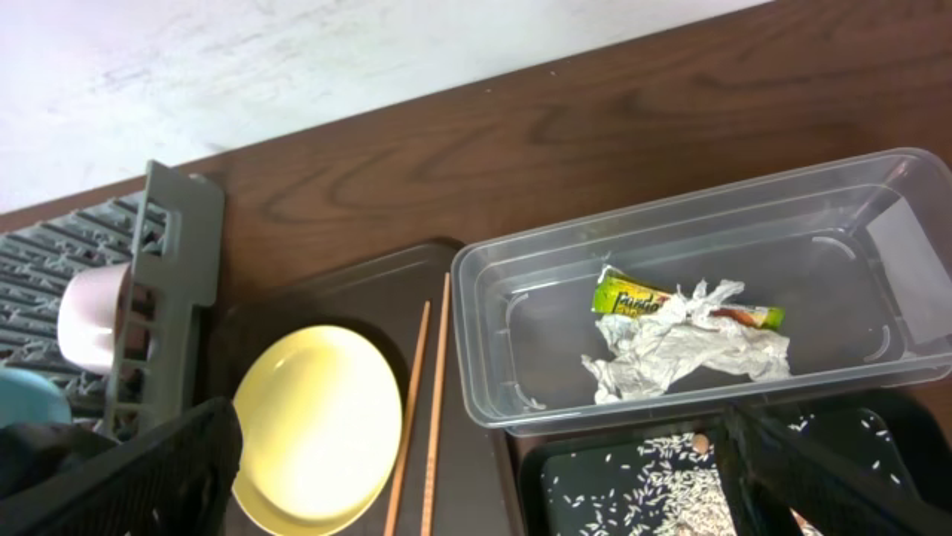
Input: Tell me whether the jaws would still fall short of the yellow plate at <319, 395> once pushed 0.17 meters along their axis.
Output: Yep.
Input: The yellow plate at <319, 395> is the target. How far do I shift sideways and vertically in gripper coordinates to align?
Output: Go 5.9 inches to the left and 9.3 inches down.
